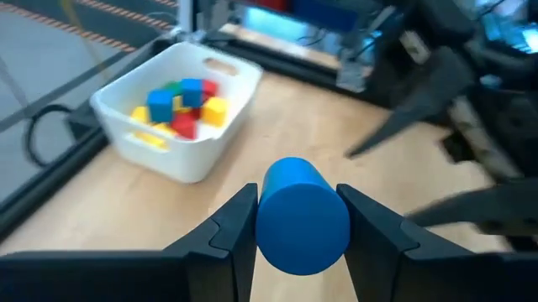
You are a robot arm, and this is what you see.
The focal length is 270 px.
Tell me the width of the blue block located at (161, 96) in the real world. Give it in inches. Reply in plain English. For the blue block located at (161, 96), the width is 1 inch.
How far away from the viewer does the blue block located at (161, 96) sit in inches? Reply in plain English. The blue block located at (161, 96) lies at roughly 13 inches from the camera.
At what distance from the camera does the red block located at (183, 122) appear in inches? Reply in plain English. The red block located at (183, 122) lies at roughly 14 inches from the camera.
